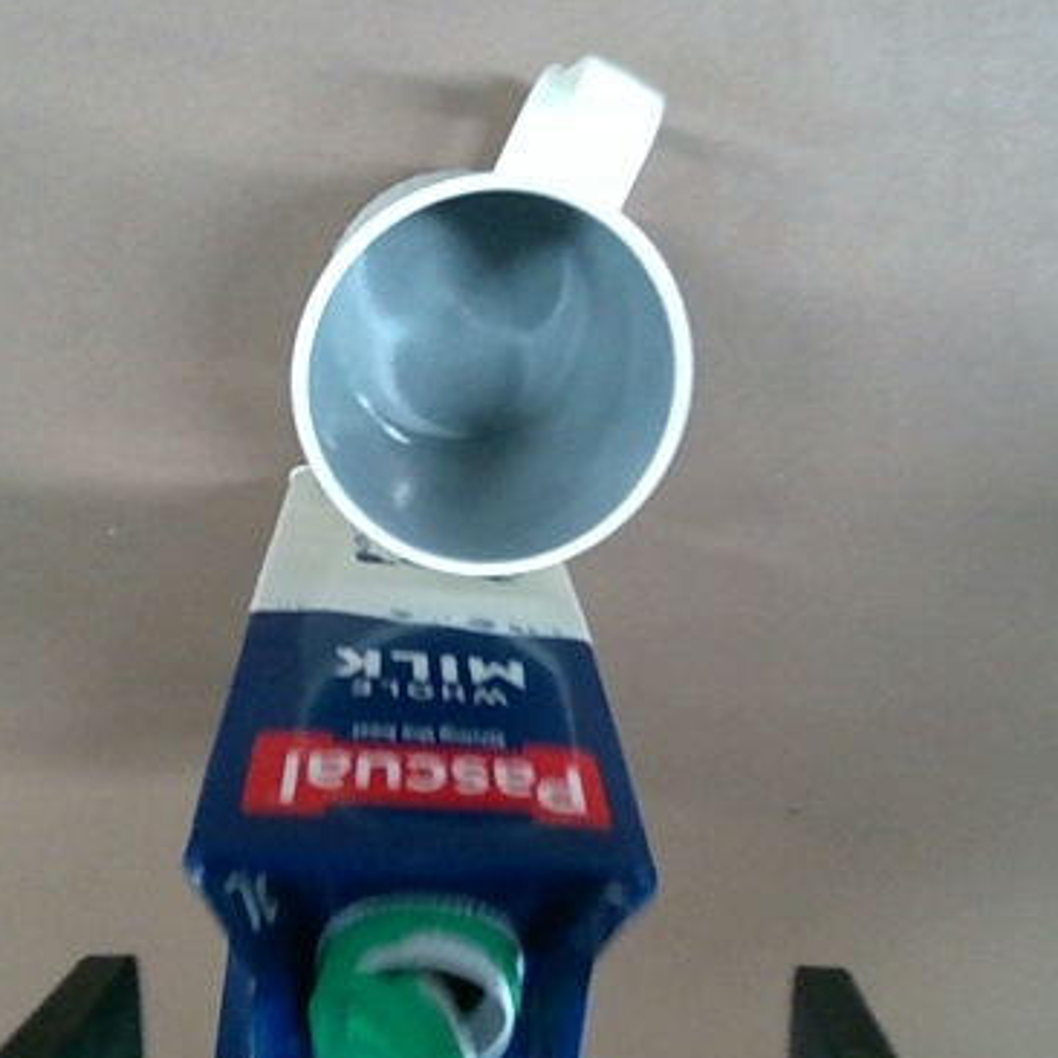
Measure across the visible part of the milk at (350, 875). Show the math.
Actual size ≈ 6.2 cm
Endpoints: (189, 850), (623, 919)
Size in the image = √((623 - 189)² + (919 - 850)²) = 439 px
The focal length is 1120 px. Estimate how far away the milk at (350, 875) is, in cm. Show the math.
Distance = focal length · actual size / size in the image = 1120 · 6.2 / 439 = 15.8 cm
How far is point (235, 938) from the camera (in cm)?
15.7
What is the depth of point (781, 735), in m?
0.388
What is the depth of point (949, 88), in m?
0.311
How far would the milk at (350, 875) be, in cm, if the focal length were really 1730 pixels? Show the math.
Distance = focal length · actual size / size in the image = 1730 · 6.2 / 439 = 24.4 cm
